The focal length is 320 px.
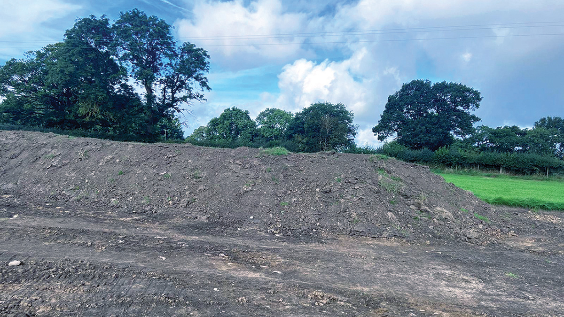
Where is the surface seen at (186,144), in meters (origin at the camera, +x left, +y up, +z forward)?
(3.93, 0.58, 13.27)

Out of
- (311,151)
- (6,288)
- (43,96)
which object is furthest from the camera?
(311,151)

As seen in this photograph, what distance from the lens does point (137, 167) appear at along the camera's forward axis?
1097 centimetres

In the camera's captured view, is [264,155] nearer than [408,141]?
Yes

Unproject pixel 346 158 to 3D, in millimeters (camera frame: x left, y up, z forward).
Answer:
(-2163, -16, 10836)

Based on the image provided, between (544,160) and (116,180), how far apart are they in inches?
1509

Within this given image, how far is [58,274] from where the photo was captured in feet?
14.7

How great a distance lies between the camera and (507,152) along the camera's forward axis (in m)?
37.5

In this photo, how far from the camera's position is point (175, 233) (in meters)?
6.97

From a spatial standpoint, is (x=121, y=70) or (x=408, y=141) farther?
(x=408, y=141)

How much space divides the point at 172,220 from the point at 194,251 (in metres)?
2.72

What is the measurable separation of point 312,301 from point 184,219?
519 cm

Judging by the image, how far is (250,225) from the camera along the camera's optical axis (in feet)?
25.9

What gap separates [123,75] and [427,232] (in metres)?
29.0

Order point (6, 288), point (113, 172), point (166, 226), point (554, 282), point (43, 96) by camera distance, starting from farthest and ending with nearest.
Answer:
point (43, 96) > point (113, 172) > point (166, 226) > point (554, 282) > point (6, 288)

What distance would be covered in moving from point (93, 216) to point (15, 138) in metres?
9.56

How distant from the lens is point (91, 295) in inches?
155

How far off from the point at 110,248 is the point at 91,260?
647 mm

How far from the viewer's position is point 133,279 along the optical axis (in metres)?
4.42

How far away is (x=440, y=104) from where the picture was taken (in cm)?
4456

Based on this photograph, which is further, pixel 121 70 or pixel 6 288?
pixel 121 70

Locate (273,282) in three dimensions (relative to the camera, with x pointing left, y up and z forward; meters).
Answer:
(0.12, -1.75, 4.52)

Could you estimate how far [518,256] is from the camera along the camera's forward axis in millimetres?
6516
